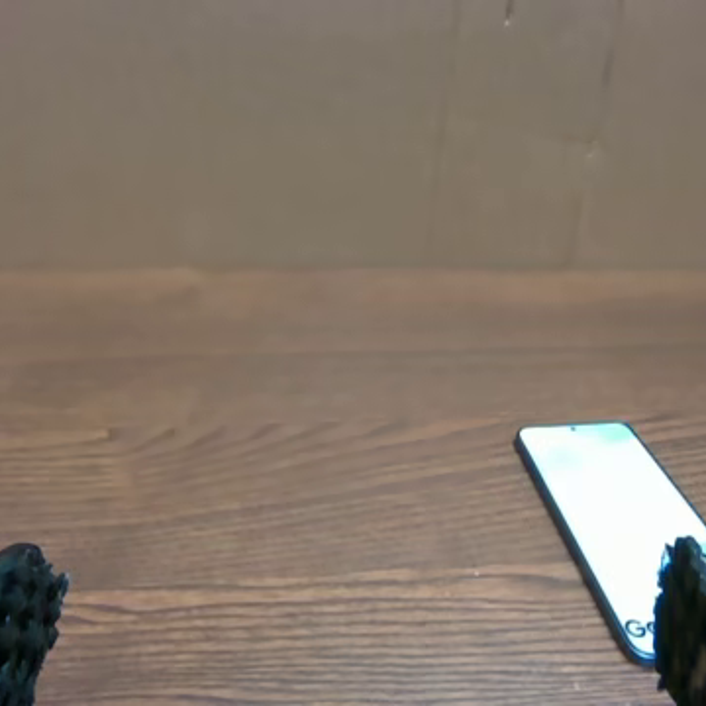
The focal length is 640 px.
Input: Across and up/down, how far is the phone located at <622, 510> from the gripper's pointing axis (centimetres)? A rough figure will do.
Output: Right 14 centimetres, then down 15 centimetres.
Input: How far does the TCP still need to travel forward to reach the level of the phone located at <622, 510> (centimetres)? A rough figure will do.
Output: Roughly 20 centimetres.
